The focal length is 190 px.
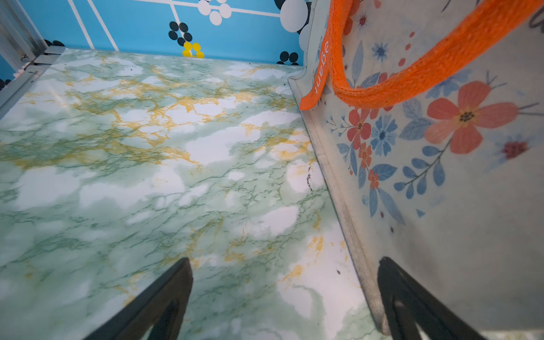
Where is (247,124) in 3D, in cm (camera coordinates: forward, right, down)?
(26.5, -4.4, -4.8)

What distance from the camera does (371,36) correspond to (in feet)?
0.598

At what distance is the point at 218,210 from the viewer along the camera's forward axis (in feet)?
0.608

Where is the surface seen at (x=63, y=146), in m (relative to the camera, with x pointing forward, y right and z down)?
(0.191, -0.218, -0.013)

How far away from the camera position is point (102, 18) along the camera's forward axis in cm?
30.4

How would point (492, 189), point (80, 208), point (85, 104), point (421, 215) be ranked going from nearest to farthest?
point (492, 189) → point (421, 215) → point (80, 208) → point (85, 104)

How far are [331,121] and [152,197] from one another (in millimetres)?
217

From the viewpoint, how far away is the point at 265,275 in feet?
0.525

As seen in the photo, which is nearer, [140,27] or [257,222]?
[257,222]

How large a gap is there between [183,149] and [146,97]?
0.340 feet

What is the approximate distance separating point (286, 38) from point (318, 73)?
0.592ft

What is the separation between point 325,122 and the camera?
0.261 m

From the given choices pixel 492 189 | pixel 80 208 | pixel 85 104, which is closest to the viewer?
pixel 492 189

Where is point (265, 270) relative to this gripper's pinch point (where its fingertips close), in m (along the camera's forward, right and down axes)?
(0.067, -0.012, 0.037)

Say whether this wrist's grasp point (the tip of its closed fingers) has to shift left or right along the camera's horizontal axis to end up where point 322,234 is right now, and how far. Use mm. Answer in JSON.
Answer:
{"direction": "right", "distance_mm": 44}

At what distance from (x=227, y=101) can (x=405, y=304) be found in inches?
11.05

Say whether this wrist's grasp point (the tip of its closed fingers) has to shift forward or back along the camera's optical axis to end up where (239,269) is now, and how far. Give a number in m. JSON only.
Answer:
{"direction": "forward", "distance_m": 0.064}

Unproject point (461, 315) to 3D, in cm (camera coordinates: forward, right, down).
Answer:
(11.0, 10.5, 8.4)

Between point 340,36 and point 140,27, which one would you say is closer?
point 340,36

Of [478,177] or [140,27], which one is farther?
[140,27]

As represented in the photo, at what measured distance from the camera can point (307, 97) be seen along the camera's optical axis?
0.284 meters

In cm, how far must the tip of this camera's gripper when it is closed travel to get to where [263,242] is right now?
8.5

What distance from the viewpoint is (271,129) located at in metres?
0.269

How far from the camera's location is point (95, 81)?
25.5 centimetres

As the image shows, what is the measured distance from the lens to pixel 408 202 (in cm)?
14.5

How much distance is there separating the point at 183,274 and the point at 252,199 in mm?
112

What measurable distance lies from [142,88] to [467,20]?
328 millimetres
